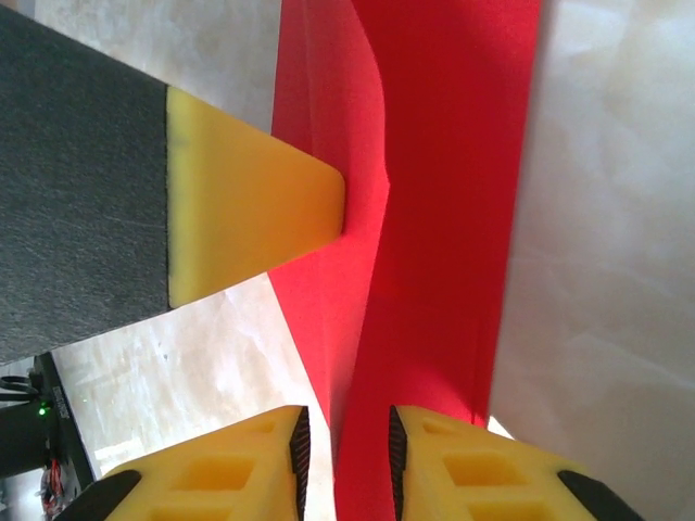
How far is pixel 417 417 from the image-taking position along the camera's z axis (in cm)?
8.2

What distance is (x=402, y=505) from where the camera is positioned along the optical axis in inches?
3.00

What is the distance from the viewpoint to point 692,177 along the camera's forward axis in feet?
0.237

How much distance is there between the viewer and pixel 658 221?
7.6 centimetres

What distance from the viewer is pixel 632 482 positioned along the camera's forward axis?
80 millimetres

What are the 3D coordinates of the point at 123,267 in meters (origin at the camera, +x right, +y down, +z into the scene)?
(-0.036, 0.000, 0.068)

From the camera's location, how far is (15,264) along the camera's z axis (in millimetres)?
65

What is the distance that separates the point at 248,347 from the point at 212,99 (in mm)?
110

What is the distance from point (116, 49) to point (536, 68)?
28.4 cm

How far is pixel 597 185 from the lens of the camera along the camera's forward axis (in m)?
0.082

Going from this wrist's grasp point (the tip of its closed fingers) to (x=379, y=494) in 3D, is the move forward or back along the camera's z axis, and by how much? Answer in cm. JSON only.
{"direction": "forward", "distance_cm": 2.4}

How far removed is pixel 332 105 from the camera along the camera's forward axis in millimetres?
117

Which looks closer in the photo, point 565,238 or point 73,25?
point 565,238

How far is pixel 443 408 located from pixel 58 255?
0.288 feet

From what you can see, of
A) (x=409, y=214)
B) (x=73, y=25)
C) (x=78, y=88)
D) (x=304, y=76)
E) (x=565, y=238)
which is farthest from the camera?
(x=73, y=25)

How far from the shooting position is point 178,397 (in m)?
0.223

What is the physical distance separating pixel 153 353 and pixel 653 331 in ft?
0.790

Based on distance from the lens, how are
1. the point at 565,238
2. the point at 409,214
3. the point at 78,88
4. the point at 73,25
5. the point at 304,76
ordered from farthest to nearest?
1. the point at 73,25
2. the point at 304,76
3. the point at 409,214
4. the point at 565,238
5. the point at 78,88

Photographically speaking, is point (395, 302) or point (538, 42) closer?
point (538, 42)

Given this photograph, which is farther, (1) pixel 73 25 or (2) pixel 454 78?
(1) pixel 73 25

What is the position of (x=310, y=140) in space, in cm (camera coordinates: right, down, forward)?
(-1.2, -4.1, 14.0)

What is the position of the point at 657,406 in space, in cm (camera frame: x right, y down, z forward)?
(5.6, 2.6, 7.7)

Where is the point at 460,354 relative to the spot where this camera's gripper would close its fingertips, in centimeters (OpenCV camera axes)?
(2.7, -1.4, 1.0)

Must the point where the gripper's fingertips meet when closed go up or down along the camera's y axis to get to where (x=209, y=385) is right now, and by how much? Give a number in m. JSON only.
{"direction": "down", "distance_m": 0.021}

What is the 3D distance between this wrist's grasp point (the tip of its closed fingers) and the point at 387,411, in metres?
0.025

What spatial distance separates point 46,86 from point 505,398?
0.104 metres
